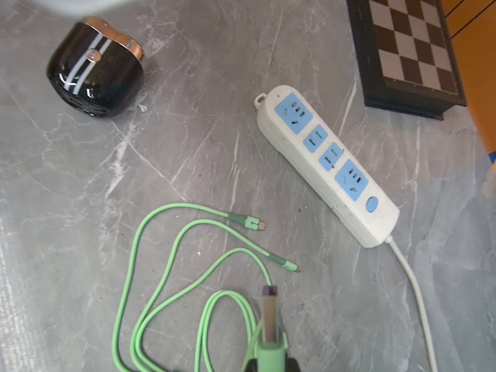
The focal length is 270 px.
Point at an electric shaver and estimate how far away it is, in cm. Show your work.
Location: (95, 69)
Edges: (74, 107), (121, 32)
Size in the image = √((121 - 74)² + (107 - 32)²) = 89 px
Physical size ≈ 6.9 cm
Distance from the camera = focal length × physical size / size in the image = 270 × 6.9 / 89 = 20.9 cm
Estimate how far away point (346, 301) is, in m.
0.29
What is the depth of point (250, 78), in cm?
29.8
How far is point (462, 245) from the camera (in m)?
0.38
